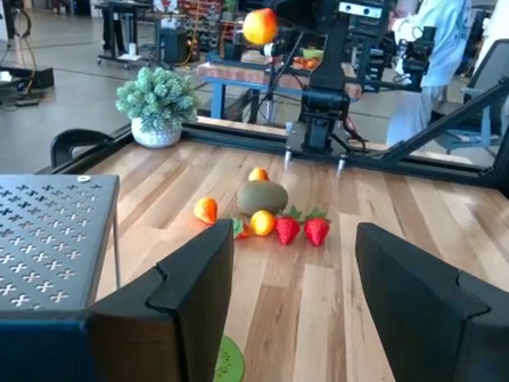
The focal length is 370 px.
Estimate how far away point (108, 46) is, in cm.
523.4
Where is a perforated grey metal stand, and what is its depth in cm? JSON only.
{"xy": [3, 245], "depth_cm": 20.3}
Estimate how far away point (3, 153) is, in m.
2.686
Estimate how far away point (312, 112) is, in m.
0.725
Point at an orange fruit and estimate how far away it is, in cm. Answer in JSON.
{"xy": [262, 22], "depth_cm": 33.3}
